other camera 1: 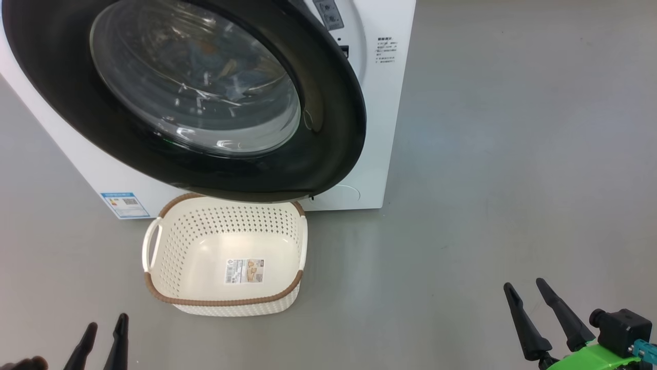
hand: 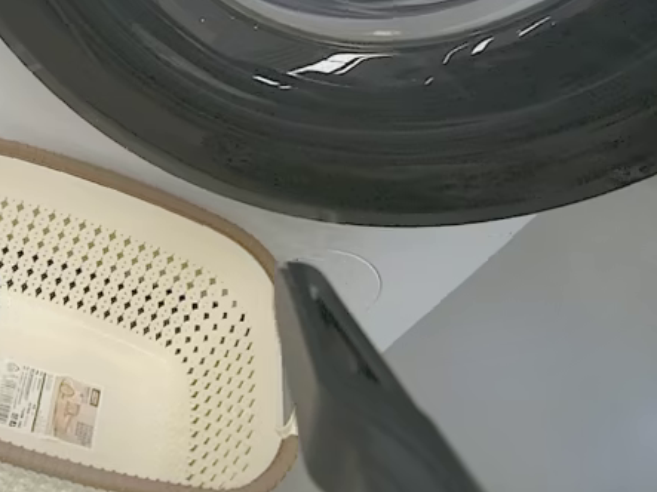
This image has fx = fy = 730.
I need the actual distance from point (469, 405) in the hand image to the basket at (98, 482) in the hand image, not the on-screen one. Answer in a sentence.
The estimated distance from the basket at (98, 482) in the hand image to point (469, 405) in the hand image is 46.6 cm.
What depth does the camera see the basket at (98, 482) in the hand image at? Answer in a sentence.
Seen from the camera, the basket at (98, 482) in the hand image lies at a depth of 35.3 cm.
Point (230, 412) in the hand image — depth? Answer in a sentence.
The distance from the camera to point (230, 412) in the hand image is 51.7 cm.
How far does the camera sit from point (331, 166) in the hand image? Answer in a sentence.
The picture puts point (331, 166) in the hand image at a depth of 41.0 cm.
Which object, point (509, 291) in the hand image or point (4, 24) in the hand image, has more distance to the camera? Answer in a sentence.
Of point (509, 291) in the hand image and point (4, 24) in the hand image, the more remote from the camera is point (509, 291) in the hand image.
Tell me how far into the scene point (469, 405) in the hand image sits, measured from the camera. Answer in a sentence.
Relative to the camera, point (469, 405) in the hand image sits at a depth of 75.1 cm.
